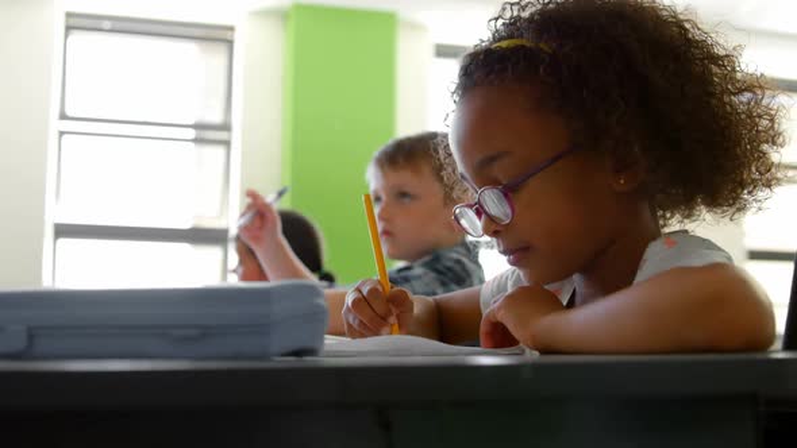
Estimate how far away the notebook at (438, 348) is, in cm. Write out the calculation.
Edges: (321, 351), (534, 351)
True size ≈ 15.4 cm
Size in the image = 534 − 321 = 213 px
Focal length ≈ 940 px
Depth = focal length × true size / size in the image = 940 × 15.4 / 213 = 68.0 cm
